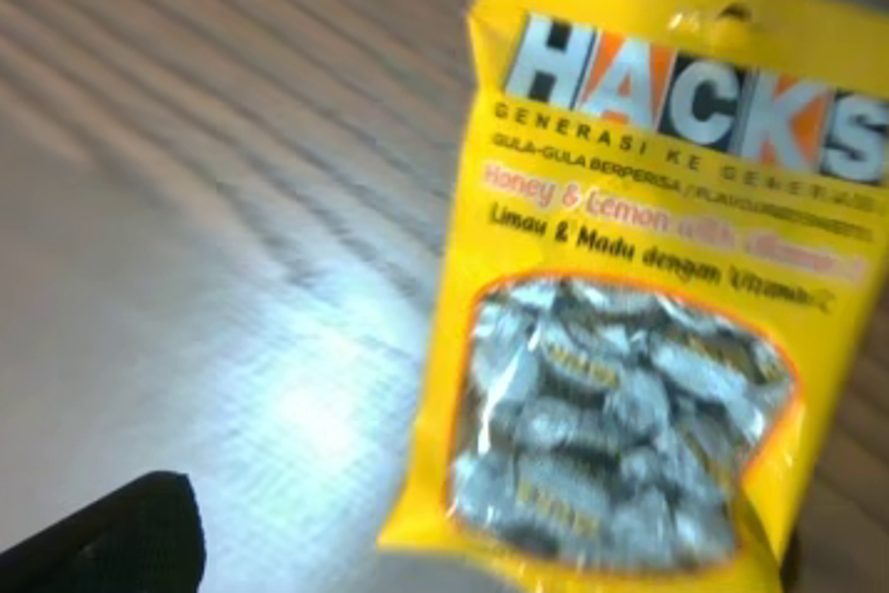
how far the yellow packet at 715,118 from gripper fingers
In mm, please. 103 mm, roughly.
